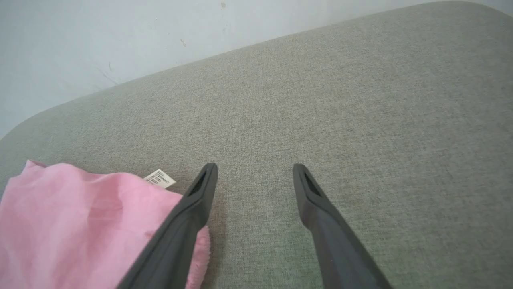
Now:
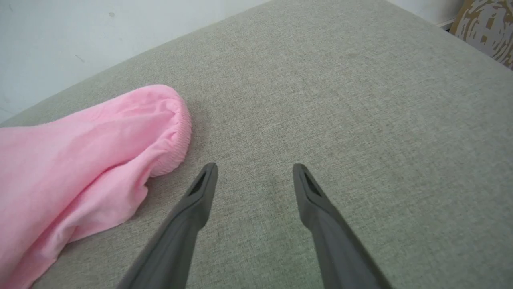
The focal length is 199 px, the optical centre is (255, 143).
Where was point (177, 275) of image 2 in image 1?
on the gripper
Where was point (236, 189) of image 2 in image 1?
[393, 213]
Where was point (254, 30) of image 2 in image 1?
[384, 40]
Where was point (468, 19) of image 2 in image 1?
out of view
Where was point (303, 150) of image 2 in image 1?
[474, 186]
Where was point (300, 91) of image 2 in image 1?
[460, 118]
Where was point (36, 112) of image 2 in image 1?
[149, 86]
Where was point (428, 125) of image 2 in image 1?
out of view
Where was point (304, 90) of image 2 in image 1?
[465, 117]
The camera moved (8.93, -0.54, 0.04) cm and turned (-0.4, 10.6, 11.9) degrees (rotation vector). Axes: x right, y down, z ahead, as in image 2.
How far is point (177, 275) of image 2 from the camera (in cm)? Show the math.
Same point in image 1: it moves with the camera, so can't triangulate
Estimated depth ≈ 6.1 cm
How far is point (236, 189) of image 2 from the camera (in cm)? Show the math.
Same point in image 1: (393, 213)
Lens distortion: small
Without the rotation = (393, 213) rotated by (0.4, -10.6, -11.9) degrees = (354, 181)
Parallax in x = 354 - 236 = 118 px
Pixels from centre = 354 - 255 = 99 px
Depth = (focal length · move right - pixels from centre · move ahead) / parallax = (199 · 8.93 - 99 · 0.04) / 118 = (1777.07 - 3.96) / 118 = 1773.11 / 118 = 15.0 cm
